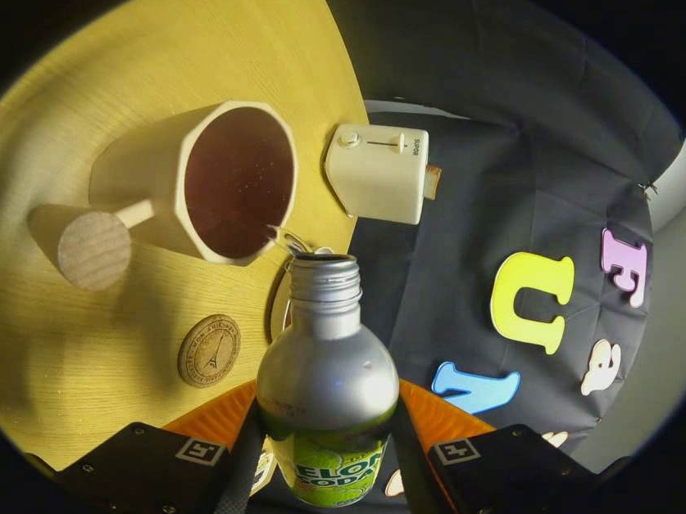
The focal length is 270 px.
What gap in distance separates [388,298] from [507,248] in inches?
15.76

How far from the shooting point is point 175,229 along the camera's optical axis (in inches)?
3.26

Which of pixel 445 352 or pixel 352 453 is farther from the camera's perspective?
pixel 445 352

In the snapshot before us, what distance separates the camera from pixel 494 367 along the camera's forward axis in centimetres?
61.3

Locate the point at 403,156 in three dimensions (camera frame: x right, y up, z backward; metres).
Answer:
(0.092, 0.175, -0.375)

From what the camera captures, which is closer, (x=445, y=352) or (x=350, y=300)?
(x=350, y=300)

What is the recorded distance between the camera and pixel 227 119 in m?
0.100

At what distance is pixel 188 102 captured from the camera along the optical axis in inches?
6.17

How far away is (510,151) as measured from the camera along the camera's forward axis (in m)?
0.754

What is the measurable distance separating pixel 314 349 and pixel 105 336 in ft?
0.542

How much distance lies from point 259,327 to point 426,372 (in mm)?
528

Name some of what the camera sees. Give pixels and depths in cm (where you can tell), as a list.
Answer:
- cup [211, 185]
- bottle [327, 380]: 8.8 cm
- coaster [210, 350]: 23.7 cm
- table [73, 380]

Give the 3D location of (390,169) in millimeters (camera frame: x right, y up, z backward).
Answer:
(72, 153, -383)

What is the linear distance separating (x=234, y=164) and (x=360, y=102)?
493 mm

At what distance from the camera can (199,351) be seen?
0.223 meters

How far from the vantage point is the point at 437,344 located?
658mm

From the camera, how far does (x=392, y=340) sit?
0.679 meters
